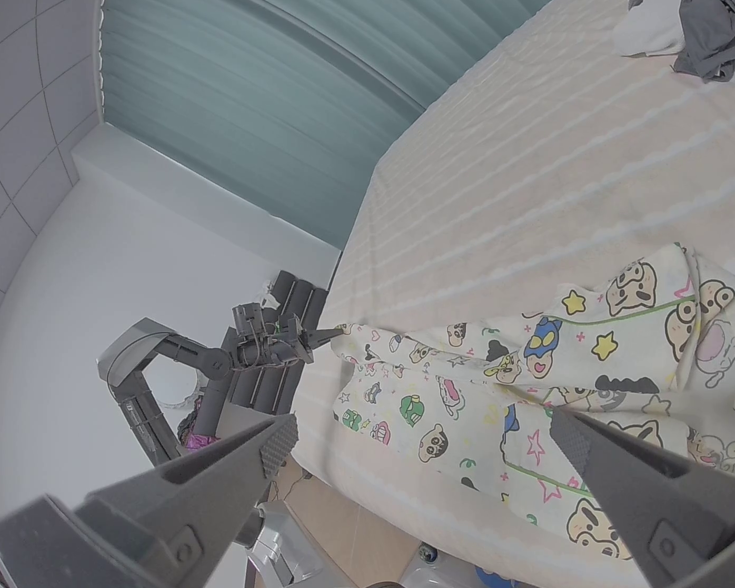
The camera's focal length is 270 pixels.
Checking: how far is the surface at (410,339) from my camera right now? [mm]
434 millimetres

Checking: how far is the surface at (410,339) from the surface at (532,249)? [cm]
23.1 centimetres

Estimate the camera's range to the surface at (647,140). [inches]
7.1 inches

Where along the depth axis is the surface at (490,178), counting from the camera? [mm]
445 millimetres

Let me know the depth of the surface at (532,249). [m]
0.301 metres

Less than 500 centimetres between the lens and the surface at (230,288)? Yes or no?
yes

